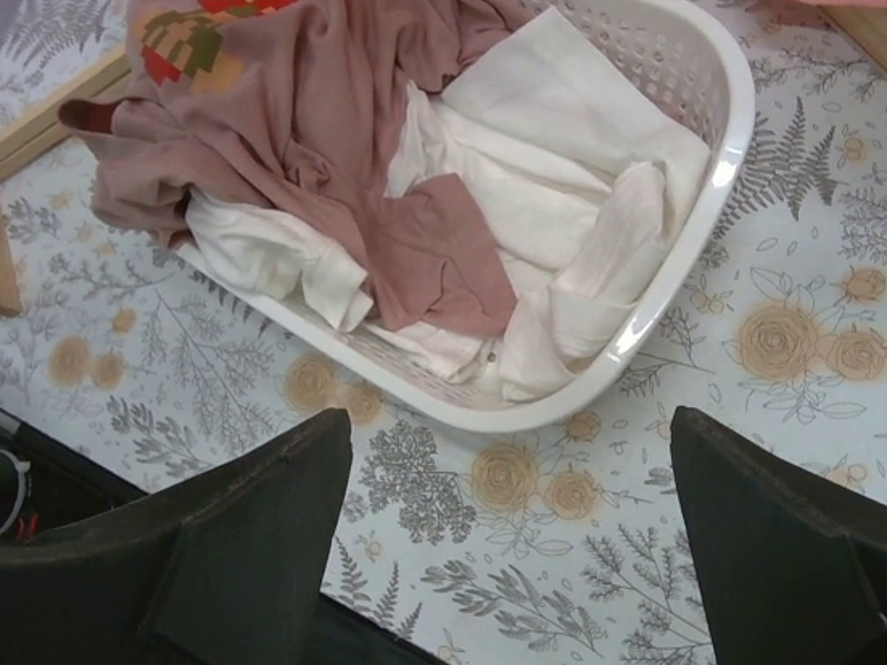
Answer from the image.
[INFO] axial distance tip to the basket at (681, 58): 25 cm
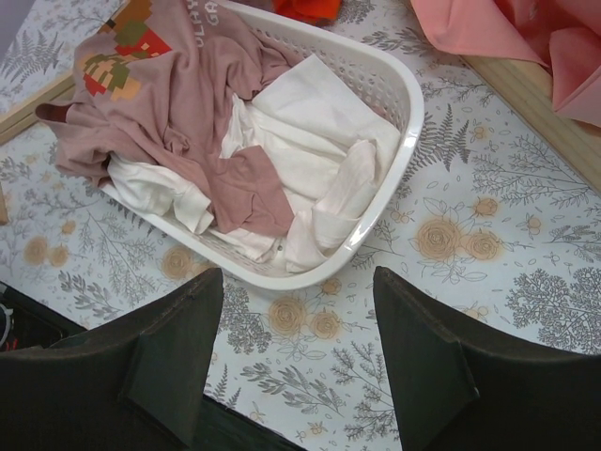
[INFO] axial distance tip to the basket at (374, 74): 26 cm
